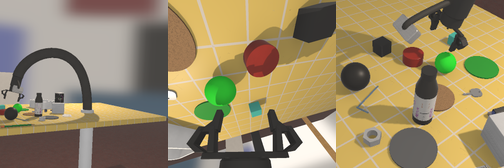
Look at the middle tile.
Which is farther away in this picture, the coaster at (210, 110) or the cylinder at (260, 58)?
the coaster

Which is farther away in this picture, the cube at (255, 109) or the surface at (218, 53)?
the cube at (255, 109)

Which is farther away in this picture, the surface at (188, 76) or the block at (318, 20)?
the surface at (188, 76)

Which is farther away in this picture, the ball at (220, 91) or the surface at (313, 74)?
the surface at (313, 74)

Which is farther away in this picture, the surface at (181, 46) or the surface at (310, 87)?
the surface at (310, 87)

Which is farther away in this picture, the surface at (269, 91) or the surface at (312, 27)?
the surface at (269, 91)

If you measured straight from the cylinder at (260, 58) to the coaster at (210, 110) with a ruler, what would you get (centimetres)? A rough figure will do.
20 centimeters

